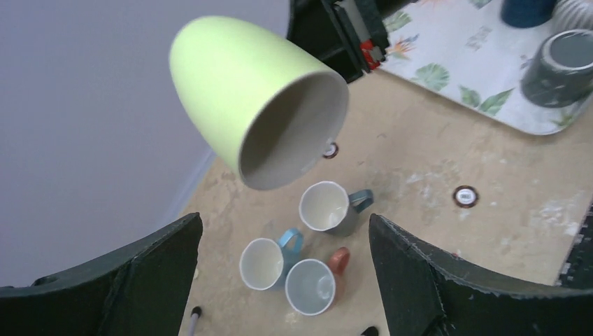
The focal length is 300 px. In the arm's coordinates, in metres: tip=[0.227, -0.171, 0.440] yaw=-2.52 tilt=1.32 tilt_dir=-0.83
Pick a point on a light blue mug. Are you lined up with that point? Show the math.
Light blue mug: at (268, 258)
Where the gripper would land if lowered vertically: (401, 288)
Gap right in the picture ~ -0.197 m
Gap up in the picture ~ 0.046 m
Picture right, in the arm's axes = (cos(yaw), sin(yaw)) = (cos(-2.52), sin(-2.52)) = (-0.813, -0.582)
Picture up, in the arm's axes = (-sin(yaw), cos(yaw)) = (0.582, -0.813)
Move = gap right * picture right + gap up * picture up = -0.197 * (-0.813, -0.582) + 0.046 * (0.582, -0.813) = (0.187, 0.077) m
Goal = tip + move = (0.227, -0.171) + (0.187, 0.077) = (0.414, -0.094) m
Distance to move = sqrt(0.187**2 + 0.077**2) = 0.202 m
Lined up (within 0.02 m)? 0.202 >= 0.02, so no
